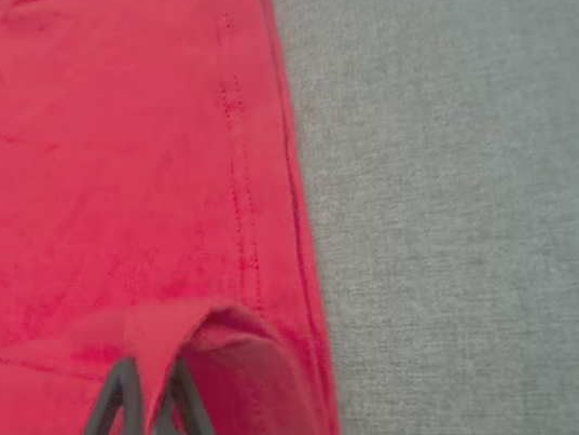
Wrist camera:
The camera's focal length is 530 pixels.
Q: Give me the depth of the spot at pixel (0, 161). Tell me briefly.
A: Close to 0.188 m.
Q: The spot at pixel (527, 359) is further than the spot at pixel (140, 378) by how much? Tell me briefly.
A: 0.049 m behind.
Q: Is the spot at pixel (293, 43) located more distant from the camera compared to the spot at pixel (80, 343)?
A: yes
